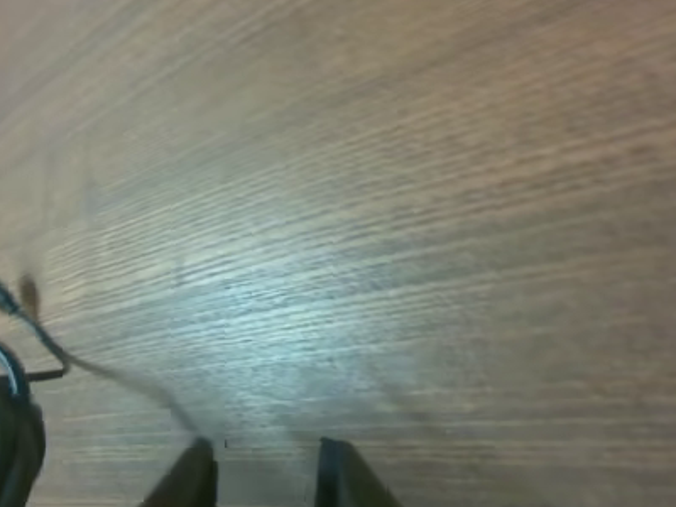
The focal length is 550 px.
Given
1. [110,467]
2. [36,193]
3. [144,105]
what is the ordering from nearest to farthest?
[110,467], [144,105], [36,193]

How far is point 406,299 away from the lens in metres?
0.169

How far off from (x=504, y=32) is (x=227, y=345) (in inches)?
5.43

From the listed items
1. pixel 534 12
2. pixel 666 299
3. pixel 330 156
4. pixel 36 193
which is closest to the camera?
pixel 666 299

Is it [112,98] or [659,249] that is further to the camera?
[112,98]

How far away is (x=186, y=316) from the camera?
0.699ft

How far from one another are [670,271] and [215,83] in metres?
0.181

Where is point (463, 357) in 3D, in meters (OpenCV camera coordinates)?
(0.034, 0.029, 0.156)

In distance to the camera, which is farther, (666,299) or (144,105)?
(144,105)

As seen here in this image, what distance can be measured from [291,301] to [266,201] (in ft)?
0.134

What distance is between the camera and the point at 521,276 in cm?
15.4

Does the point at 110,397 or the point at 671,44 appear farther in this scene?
the point at 110,397

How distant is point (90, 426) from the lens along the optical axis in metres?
0.227

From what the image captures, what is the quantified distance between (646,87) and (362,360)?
0.106m

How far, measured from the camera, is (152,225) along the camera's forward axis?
0.772 feet

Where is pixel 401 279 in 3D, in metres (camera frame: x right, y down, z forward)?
(0.019, 0.008, 0.171)

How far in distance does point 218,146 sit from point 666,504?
0.606 feet

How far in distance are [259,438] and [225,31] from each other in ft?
0.564

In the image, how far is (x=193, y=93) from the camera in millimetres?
241

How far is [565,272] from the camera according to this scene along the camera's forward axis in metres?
0.149

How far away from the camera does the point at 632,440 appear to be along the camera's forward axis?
13.3 centimetres

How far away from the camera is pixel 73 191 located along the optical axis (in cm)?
27.4

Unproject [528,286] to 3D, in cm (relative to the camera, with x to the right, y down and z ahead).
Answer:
(5.0, 0.9, 15.2)
